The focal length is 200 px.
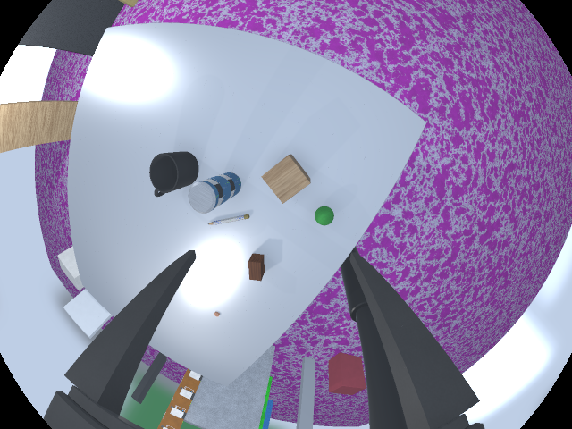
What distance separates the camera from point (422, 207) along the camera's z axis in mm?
1007

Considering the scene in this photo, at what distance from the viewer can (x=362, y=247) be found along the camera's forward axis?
1130mm

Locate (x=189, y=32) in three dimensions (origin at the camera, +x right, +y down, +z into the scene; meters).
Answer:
(-0.243, -0.461, 0.305)

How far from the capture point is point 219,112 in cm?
37.2

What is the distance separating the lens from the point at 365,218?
411 millimetres

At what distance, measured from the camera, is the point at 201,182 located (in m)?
0.289

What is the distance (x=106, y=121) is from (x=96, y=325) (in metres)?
2.357

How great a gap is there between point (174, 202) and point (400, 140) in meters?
0.553

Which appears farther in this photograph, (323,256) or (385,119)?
(323,256)

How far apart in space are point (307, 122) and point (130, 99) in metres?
0.508

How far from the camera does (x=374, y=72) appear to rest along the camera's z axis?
807mm

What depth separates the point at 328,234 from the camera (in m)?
0.432

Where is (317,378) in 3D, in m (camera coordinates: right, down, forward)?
(0.364, 1.882, 1.699)

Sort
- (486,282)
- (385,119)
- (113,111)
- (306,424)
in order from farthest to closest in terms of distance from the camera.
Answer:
(486,282) → (306,424) → (113,111) → (385,119)

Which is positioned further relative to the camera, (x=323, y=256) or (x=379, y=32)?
(x=379, y=32)

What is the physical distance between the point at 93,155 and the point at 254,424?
1.740m

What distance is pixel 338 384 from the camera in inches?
46.63
